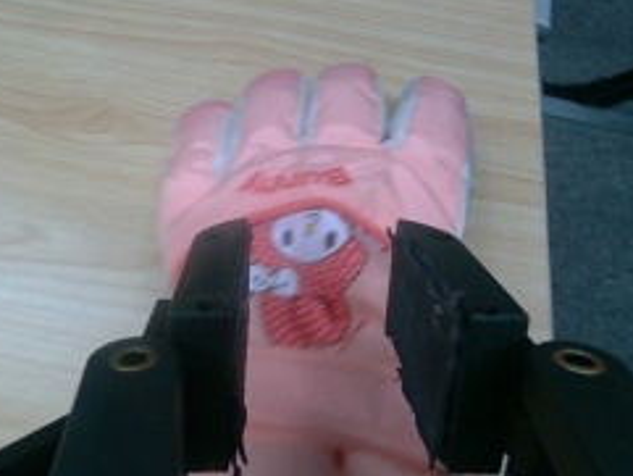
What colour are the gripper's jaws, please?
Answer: The gripper's jaws are black.
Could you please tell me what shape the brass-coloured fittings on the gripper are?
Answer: The brass-coloured fittings are round.
Which is closer: the spot at pixel 332,53, the pink glove @ 313,245?
Answer: The pink glove @ 313,245.
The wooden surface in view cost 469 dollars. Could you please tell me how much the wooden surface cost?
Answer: The wooden surface cost 469 dollars.
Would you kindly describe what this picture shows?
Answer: The picture shows a pink padded glove with a cartoon character on it, lying on a light wooden surface between the two jaws of a gripper.
